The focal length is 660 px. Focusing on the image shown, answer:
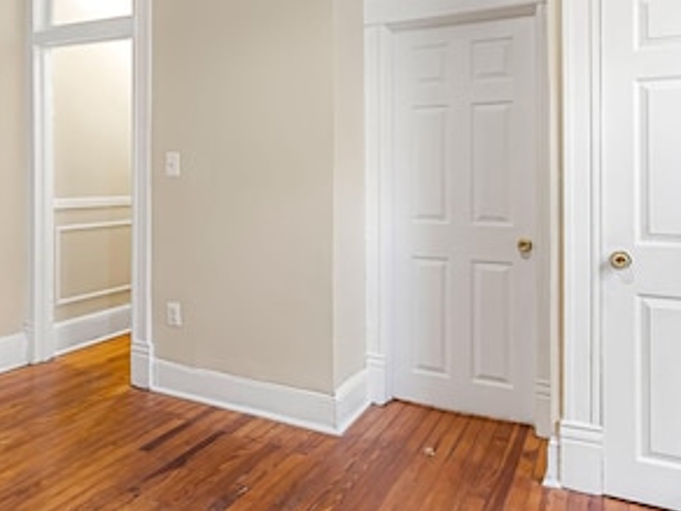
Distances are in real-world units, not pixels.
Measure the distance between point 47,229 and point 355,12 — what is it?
2344mm

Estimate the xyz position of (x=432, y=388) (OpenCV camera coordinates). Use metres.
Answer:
(0.46, 0.71, 3.74)

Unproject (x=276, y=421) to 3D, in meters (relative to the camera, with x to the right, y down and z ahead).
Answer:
(-0.34, 0.83, 3.38)

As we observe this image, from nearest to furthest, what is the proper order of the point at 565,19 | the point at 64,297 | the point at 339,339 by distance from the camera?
the point at 565,19 → the point at 339,339 → the point at 64,297

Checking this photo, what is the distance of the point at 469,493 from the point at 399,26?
7.55ft

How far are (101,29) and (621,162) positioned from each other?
284 cm

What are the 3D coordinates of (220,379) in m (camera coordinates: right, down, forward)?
(-0.66, 0.67, 3.55)

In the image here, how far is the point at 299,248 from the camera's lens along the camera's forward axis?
10.9 ft

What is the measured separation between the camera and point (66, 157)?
444 cm

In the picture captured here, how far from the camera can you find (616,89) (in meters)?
2.73

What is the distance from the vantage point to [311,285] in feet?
10.9

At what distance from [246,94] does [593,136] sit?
1619 millimetres

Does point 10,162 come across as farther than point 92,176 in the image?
No

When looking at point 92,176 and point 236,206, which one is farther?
point 92,176

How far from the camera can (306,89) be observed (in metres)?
3.28

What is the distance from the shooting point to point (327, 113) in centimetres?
325

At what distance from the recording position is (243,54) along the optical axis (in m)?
3.39

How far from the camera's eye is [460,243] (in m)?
3.62

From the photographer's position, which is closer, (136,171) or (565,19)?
(565,19)

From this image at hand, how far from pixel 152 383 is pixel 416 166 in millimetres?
1914

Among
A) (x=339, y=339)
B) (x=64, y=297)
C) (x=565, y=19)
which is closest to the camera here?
(x=565, y=19)

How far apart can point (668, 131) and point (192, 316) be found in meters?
2.34

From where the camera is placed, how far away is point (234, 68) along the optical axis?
3414mm
